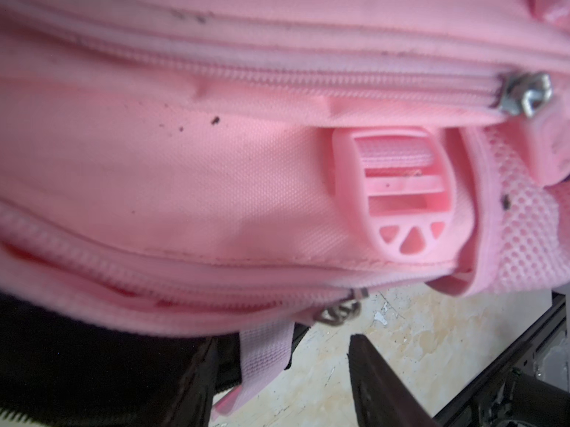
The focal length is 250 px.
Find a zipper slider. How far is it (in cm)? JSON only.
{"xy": [528, 90], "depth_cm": 6.9}
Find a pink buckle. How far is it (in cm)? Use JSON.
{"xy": [395, 182], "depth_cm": 7.7}
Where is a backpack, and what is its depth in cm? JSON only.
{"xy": [192, 169], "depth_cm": 7.5}
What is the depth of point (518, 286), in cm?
8.2
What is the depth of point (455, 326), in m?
0.30
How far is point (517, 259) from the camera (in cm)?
8.0
